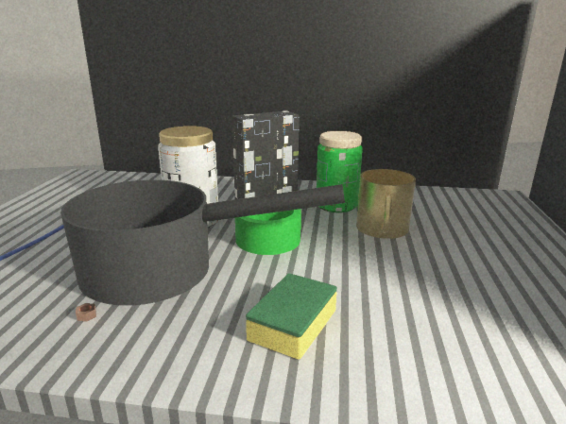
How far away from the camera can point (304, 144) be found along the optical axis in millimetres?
1047

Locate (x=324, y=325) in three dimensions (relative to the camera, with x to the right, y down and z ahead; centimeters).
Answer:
(4.4, 12.0, 46.6)

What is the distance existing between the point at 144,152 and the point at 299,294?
2.547 ft

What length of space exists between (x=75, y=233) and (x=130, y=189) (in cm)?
14.6

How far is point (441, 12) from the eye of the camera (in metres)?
0.91

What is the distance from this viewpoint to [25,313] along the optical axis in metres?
0.48

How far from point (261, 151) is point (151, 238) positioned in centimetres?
25.7

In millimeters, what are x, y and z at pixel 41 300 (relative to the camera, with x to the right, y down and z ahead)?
(-281, 103, 506)

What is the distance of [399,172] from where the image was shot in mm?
699

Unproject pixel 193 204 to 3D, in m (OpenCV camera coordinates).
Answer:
(-0.123, -0.010, 0.603)

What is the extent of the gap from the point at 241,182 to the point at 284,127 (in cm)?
10.7

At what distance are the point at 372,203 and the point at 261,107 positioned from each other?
18.69 inches

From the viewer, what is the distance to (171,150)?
0.63 metres

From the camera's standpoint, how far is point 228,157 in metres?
1.08

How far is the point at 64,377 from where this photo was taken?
0.40 m

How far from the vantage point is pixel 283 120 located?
674mm

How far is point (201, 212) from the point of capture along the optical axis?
0.52m

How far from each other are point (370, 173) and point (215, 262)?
28.5cm
